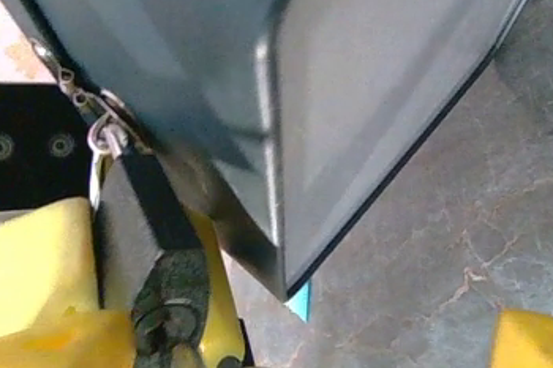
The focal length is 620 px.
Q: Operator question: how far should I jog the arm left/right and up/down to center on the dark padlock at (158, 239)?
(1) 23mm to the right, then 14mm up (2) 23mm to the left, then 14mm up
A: 2
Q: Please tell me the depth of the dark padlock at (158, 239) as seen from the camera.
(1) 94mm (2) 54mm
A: 1
